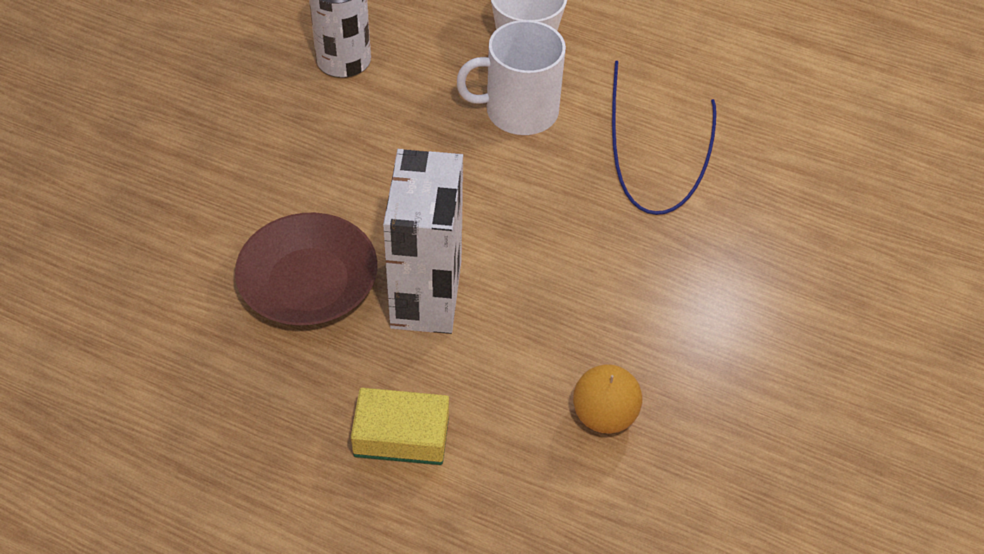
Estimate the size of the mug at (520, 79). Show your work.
Actual size ~ 12.4 cm
Endpoints: (489, 117), (559, 33)
Apparent size = sqrt((559 - 489)**2 + (117 - 33)**2) = 109 px
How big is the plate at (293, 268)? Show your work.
Actual size ~ 14.5 cm
Endpoints: (235, 268), (377, 268)
Apparent size = 377 - 235 = 142 px
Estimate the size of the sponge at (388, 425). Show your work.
Actual size ~ 8.7 cm
Endpoints: (353, 422), (446, 430)
Apparent size = sqrt((446 - 353)**2 + (430 - 422)**2) = 93 px
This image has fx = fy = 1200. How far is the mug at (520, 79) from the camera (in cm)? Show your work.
Depth = focal length * actual size / apparent size = 1200 * 12.4 / 109 = 136.5 cm
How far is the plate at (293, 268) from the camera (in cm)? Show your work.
Depth = focal length * actual size / apparent size = 1200 * 14.5 / 142 = 122.5 cm
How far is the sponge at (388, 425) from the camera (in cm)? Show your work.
Depth = focal length * actual size / apparent size = 1200 * 8.7 / 93 = 112.3 cm
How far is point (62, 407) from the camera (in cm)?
116.0
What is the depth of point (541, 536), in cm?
109.4
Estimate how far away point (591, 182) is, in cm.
135.3
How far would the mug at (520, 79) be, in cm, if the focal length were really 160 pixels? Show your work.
Depth = focal length * actual size / apparent size = 160 * 12.4 / 109 = 18.2 cm
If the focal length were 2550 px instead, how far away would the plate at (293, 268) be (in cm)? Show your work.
Depth = focal length * actual size / apparent size = 2550 * 14.5 / 142 = 260.4 cm
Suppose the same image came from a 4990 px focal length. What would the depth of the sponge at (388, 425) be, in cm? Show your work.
Depth = focal length * actual size / apparent size = 4990 * 8.7 / 93 = 466.8 cm
